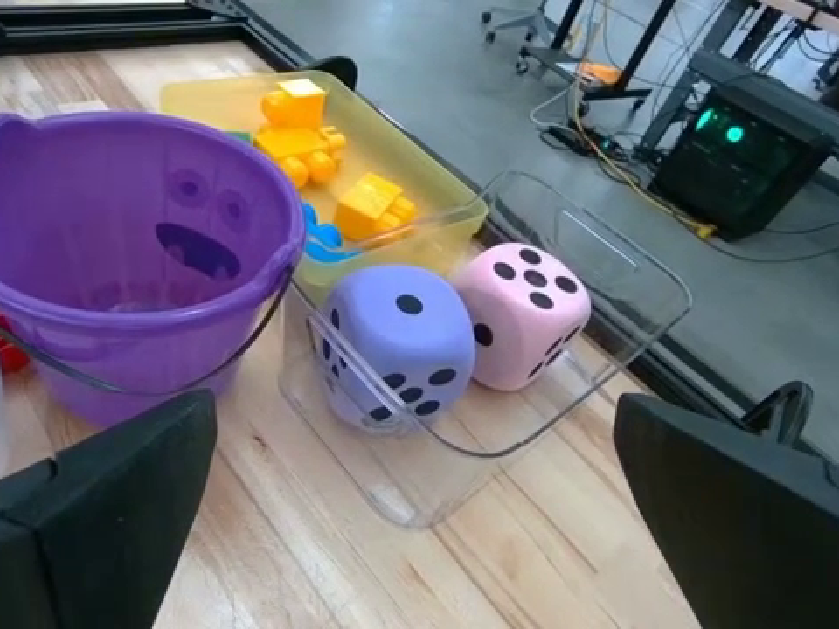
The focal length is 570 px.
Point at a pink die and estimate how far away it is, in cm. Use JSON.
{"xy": [526, 297], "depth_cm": 37.9}
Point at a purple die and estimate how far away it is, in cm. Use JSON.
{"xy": [394, 308], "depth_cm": 34.0}
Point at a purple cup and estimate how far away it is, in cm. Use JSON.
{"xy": [117, 219], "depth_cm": 35.3}
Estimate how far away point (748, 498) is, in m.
0.07
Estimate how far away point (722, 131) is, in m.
2.42
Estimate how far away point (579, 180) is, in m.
2.64
